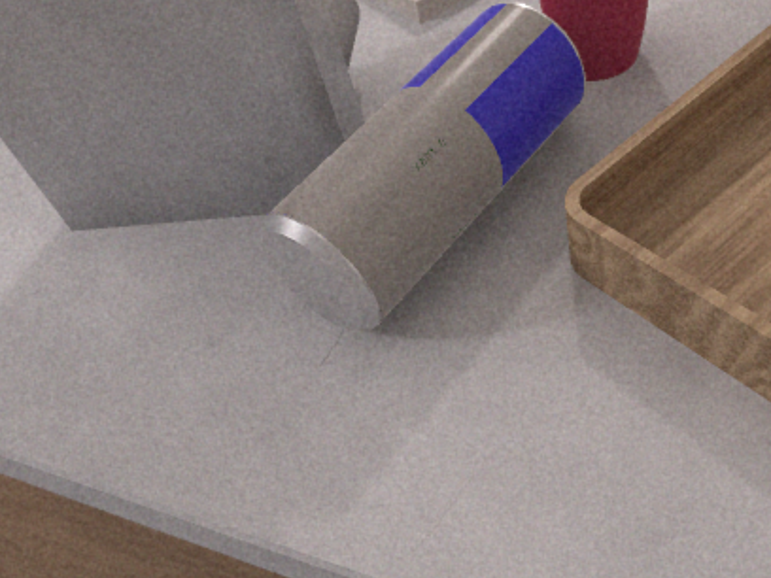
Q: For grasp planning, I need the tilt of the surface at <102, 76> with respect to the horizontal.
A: 90 deg
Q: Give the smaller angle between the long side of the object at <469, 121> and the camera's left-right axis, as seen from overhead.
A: 49 deg
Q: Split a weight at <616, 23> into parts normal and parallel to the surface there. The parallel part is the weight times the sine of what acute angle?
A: 85 deg
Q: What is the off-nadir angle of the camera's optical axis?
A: 42 deg
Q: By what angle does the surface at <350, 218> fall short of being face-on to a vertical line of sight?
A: 29 deg
